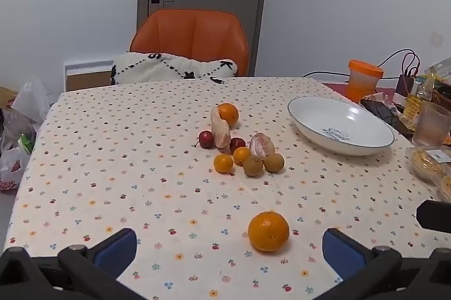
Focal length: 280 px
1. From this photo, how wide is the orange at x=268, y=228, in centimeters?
about 4.0 cm
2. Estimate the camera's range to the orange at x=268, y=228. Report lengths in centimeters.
about 25.9 cm
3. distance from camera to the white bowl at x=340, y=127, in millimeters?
about 532 mm
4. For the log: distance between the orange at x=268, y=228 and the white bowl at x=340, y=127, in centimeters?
about 35.4 cm
